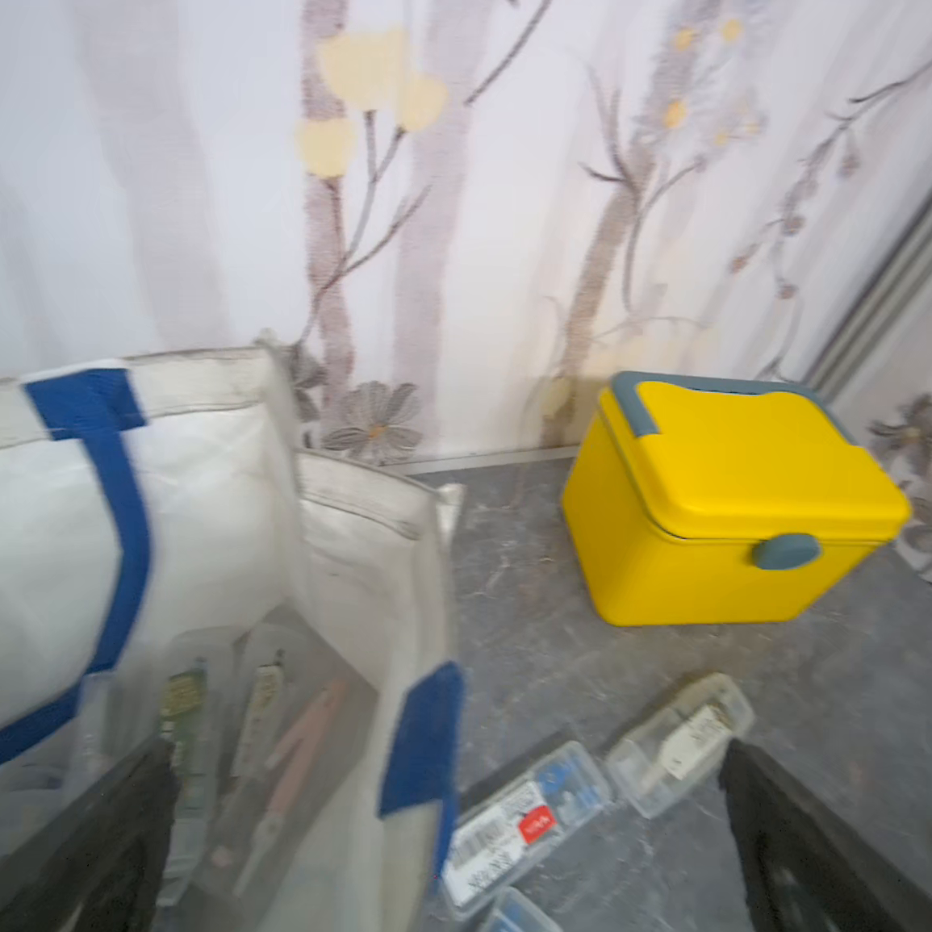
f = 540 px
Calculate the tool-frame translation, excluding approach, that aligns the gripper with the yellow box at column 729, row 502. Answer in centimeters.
19 centimeters to the right; 10 centimeters down.
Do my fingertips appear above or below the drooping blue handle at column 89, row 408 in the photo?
Below.
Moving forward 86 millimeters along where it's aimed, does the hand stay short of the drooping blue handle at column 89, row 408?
Yep.
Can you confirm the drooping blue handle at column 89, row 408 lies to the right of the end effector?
Nope.
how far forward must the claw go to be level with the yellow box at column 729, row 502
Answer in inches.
~10 inches.
